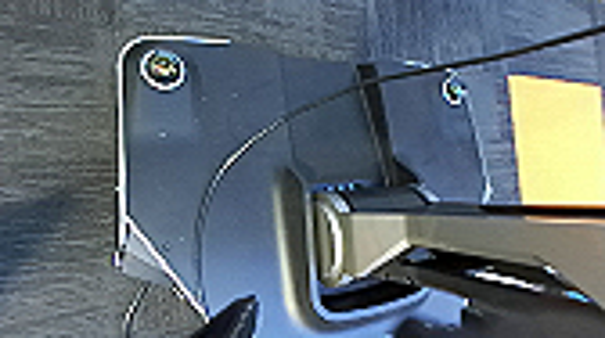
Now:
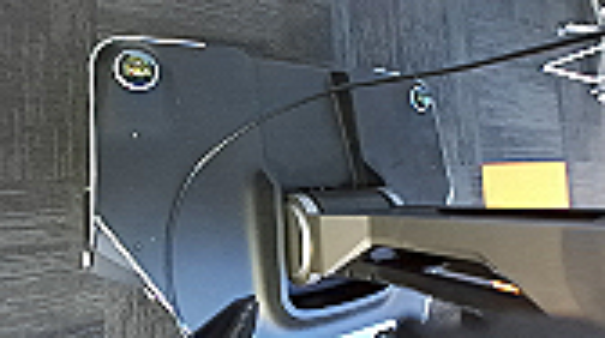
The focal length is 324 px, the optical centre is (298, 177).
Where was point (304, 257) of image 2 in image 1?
[336, 257]
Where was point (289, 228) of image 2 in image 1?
[319, 228]
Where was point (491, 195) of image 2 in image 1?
[529, 192]
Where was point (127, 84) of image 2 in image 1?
[156, 84]
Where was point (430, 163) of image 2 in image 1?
[465, 159]
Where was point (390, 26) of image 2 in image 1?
[418, 17]
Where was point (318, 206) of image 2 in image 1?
[350, 206]
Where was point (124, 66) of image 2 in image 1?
[151, 66]
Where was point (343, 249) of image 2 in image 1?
[379, 250]
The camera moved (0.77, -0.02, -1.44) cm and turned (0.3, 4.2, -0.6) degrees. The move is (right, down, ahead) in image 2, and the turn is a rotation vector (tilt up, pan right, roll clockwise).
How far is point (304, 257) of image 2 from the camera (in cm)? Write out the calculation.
In image 1: (336, 257)
Lens distortion: small
Without the rotation = (336, 257) rotated by (-0.3, -4.2, 0.6) degrees = (311, 259)
Parallax in x = 311 − 304 = 7 px, too small to triangulate
Estimated depth ≈ 41.7 cm
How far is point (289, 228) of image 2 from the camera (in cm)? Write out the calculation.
In image 1: (319, 228)
Lens distortion: small
Without the rotation = (319, 228) rotated by (-0.3, -4.2, 0.6) degrees = (295, 230)
Parallax in x = 295 − 289 = 6 px, too small to triangulate
Estimated depth ≈ 43.9 cm
